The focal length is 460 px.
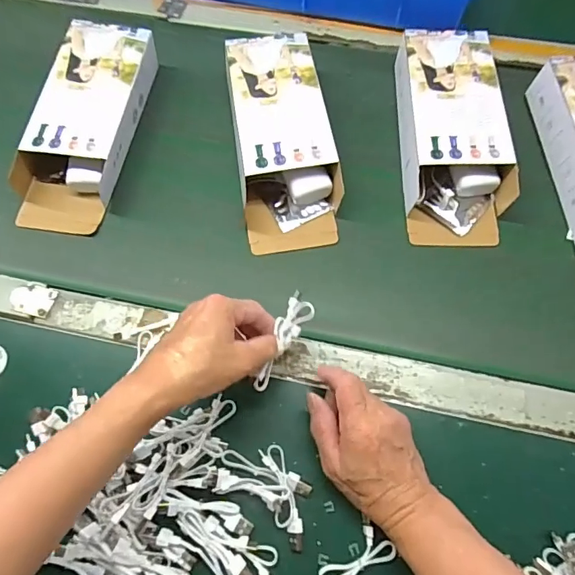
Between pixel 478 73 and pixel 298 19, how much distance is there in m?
0.263

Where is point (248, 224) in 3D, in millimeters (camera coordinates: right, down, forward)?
(-42, -68, 496)

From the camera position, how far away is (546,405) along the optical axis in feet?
1.342

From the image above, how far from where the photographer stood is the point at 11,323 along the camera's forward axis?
1.472ft

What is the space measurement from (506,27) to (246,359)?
0.702 metres

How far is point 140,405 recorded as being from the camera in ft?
0.950

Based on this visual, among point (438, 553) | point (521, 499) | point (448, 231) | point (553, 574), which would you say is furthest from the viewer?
point (448, 231)

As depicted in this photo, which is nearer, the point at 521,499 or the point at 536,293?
the point at 521,499

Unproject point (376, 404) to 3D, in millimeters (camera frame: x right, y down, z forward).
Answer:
(70, 92, 359)

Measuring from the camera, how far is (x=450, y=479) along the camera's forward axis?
0.386m

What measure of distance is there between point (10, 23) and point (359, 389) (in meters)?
0.737

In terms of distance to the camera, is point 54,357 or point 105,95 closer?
point 54,357

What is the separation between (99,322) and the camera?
45.2 centimetres

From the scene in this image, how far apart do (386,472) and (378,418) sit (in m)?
0.040

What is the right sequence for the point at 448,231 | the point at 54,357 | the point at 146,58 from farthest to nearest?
the point at 146,58 > the point at 448,231 > the point at 54,357

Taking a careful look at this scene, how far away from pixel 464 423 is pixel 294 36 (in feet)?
1.498

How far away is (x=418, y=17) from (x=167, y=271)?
1.435 ft

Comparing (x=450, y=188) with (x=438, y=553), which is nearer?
(x=438, y=553)

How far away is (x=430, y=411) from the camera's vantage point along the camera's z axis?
1.347 ft

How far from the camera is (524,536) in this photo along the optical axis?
1.200 feet

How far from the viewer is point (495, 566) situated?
11.19 inches

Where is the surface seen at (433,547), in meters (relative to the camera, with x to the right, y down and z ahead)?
(0.099, 0.175, 0.307)

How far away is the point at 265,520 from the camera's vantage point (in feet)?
1.228
